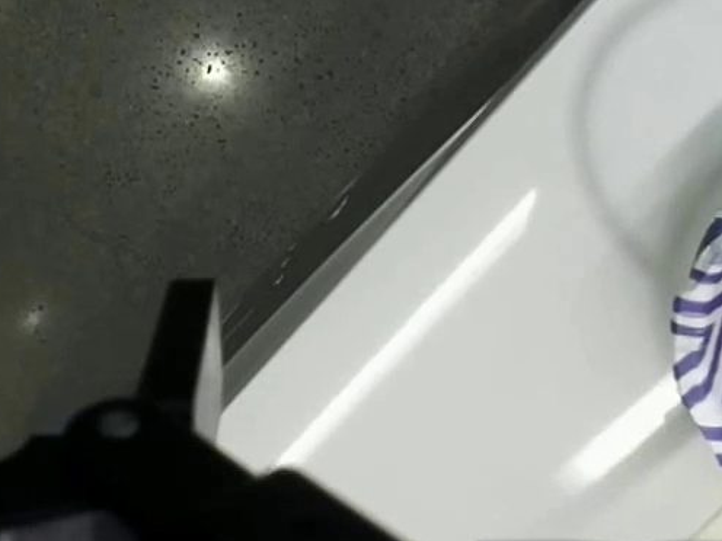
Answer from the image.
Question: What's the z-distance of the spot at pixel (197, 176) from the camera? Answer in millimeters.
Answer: ~1376mm.

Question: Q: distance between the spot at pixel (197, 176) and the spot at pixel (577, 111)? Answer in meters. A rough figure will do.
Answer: ~1.04m.

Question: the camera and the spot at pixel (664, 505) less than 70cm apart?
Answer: Yes.

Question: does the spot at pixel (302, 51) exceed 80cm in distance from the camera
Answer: Yes.

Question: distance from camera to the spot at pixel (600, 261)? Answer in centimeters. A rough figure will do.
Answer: ~39cm.

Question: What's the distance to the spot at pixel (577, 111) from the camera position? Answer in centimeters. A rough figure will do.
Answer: ~37cm.

